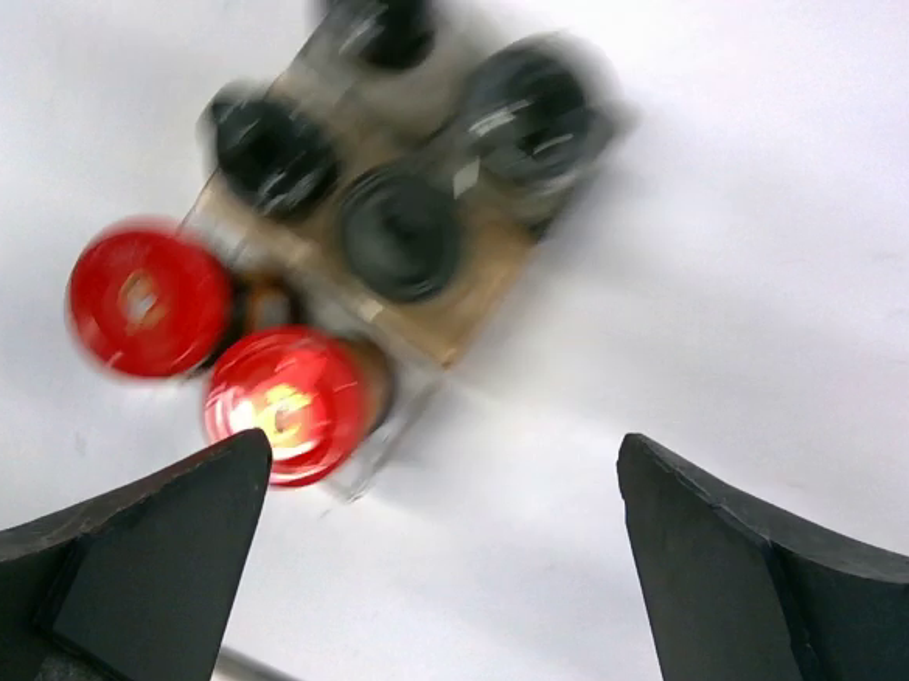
- How far would my fingertips travel in a straight line to get to the round black-capped jar at (275, 156)?
1. 0.05 meters 2. 0.17 meters 3. 0.09 meters
- 2. 0.17 meters
- Please estimate how far the black cap at (400, 226) lies ahead of the gripper tips along its pointing axis.
1. 0.08 meters 2. 0.13 meters
- 2. 0.13 meters
- What's the along-axis gap between the gripper tips and the amber red-capped jar at (311, 387)?
1. 0.06 meters 2. 0.04 meters
- 1. 0.06 meters
- Side offset from my fingertips to the amber red-capped jar at (311, 387)?
1. right 0.05 meters 2. left 0.05 meters
- 2. left 0.05 meters
- Left or right of the gripper: the black cap at (400, 226)?
1. right 2. left
- 2. left
